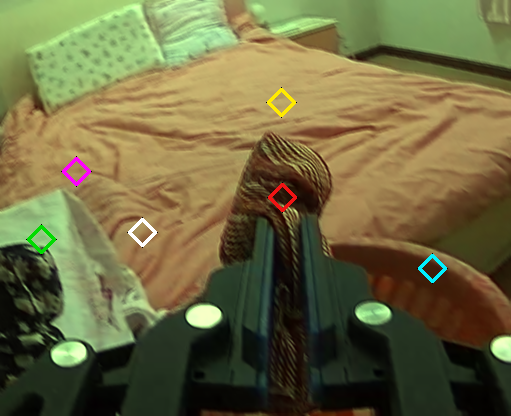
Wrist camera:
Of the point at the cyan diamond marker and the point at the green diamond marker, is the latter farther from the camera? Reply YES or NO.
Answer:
YES
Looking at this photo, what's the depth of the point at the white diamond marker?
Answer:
864 mm
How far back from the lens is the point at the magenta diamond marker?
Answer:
1252 mm
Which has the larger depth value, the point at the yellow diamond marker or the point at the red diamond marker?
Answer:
The point at the yellow diamond marker
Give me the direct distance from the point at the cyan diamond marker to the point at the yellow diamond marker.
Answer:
1133 mm
